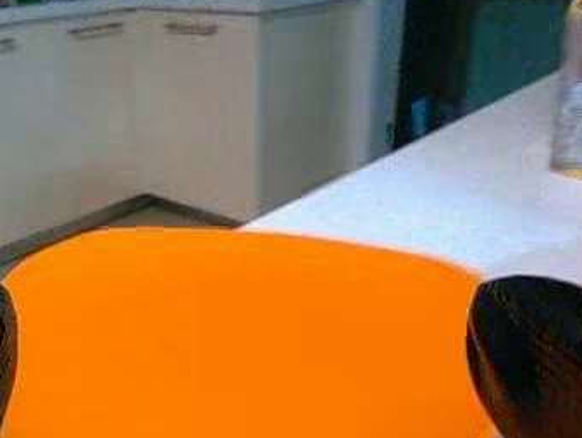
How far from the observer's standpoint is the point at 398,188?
506 millimetres

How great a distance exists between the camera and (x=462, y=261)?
15.64 inches

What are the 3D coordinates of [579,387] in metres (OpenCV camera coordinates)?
(0.031, 0.018, 0.080)

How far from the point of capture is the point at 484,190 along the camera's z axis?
506 mm

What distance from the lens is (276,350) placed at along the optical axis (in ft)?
0.957

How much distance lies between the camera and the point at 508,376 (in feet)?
0.314

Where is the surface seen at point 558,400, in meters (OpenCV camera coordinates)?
(0.031, 0.021, 0.084)

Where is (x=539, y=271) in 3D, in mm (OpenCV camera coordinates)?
(128, 28, 384)

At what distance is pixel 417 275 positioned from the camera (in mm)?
339

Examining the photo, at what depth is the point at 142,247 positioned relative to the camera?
0.369m

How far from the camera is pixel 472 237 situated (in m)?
0.429

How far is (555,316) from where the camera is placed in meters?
0.087
